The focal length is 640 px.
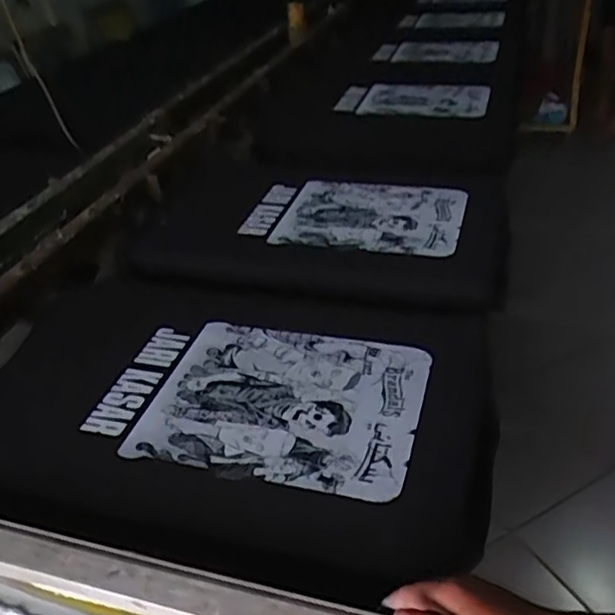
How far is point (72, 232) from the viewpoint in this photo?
1106 mm

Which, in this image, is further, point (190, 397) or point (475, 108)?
point (475, 108)

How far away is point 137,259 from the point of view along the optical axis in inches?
44.08

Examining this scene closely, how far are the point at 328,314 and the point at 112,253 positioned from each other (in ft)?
1.298

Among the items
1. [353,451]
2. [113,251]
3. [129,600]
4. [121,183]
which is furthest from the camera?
[121,183]

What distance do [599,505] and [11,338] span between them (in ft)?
5.207

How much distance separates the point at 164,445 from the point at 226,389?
0.354 ft

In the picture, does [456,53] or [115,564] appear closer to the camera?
[115,564]

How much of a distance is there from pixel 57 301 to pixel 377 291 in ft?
1.663

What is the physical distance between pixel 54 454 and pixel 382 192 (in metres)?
0.740

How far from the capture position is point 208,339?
86.9 cm

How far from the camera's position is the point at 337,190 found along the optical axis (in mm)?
1227

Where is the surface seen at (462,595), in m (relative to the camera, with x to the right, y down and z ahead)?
(0.114, 0.211, 0.468)

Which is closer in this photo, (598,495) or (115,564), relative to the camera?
(115,564)

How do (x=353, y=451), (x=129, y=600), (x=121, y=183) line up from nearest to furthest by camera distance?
(x=129, y=600), (x=353, y=451), (x=121, y=183)

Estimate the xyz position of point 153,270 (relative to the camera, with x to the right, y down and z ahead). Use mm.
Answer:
(-268, -64, 1113)

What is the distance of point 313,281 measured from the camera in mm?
1027

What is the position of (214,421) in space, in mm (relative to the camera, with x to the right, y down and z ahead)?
(-107, 132, 737)

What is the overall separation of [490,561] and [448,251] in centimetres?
89.5

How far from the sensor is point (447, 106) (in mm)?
1491

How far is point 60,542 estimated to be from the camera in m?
0.583

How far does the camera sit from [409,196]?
1170 mm

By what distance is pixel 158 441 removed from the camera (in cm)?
71.6
